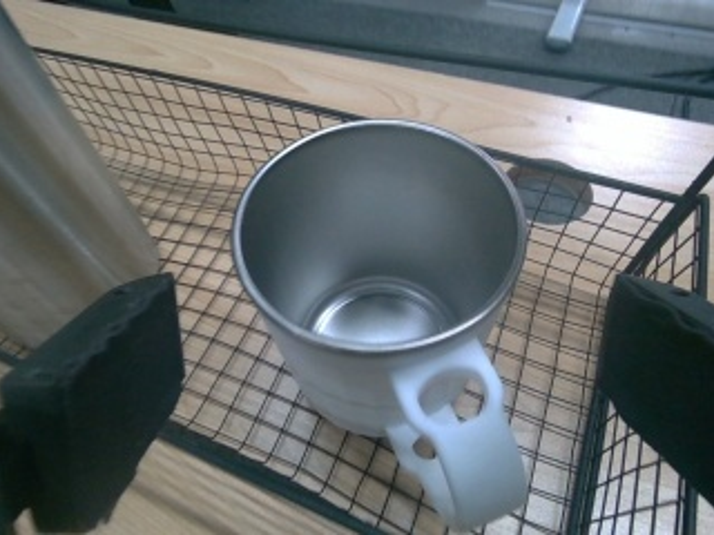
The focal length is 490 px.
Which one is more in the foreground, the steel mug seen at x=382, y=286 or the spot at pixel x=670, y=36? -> The steel mug seen at x=382, y=286
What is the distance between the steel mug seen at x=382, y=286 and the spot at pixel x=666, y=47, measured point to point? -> 1.575 metres
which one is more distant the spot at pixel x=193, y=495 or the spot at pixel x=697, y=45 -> The spot at pixel x=697, y=45
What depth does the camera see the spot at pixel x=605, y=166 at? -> 0.288 metres
